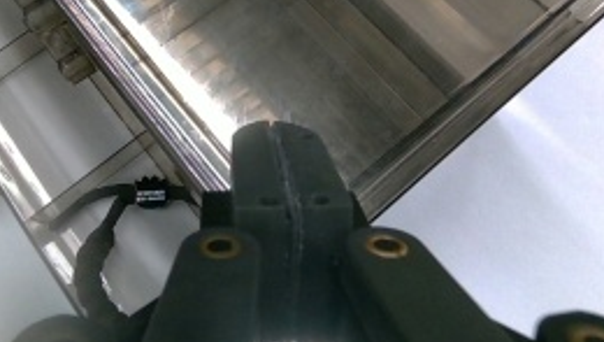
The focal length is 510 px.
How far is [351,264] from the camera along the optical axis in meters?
0.072

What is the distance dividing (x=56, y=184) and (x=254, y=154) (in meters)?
0.151

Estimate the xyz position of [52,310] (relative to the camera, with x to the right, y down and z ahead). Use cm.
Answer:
(-10.2, 5.7, 19.6)

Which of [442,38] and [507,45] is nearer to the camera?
[507,45]

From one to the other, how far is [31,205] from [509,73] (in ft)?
0.615

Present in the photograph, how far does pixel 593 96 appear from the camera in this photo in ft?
0.813

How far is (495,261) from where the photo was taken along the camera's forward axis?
0.733 feet

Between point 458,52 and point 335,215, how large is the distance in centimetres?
16.8

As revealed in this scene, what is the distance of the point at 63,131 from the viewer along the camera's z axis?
0.215 meters

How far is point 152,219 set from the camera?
0.210 m

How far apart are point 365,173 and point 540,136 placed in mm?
150

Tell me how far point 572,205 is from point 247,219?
0.643 feet

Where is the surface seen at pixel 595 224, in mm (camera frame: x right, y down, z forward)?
(121, 22, 232)

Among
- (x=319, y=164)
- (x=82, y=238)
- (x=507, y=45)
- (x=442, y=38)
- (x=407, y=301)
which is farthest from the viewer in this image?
(x=442, y=38)

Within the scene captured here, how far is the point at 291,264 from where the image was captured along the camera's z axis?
0.268 feet

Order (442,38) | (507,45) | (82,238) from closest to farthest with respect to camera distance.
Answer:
(507,45), (82,238), (442,38)

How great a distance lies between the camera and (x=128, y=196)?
0.690 ft

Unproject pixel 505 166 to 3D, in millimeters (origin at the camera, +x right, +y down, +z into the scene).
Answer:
(87, -3, 234)

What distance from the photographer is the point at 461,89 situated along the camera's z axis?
13.0 centimetres

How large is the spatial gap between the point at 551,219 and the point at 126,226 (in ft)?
0.588

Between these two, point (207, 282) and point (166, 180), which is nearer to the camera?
point (207, 282)

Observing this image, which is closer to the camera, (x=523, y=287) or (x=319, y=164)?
(x=319, y=164)

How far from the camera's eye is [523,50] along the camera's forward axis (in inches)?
5.31
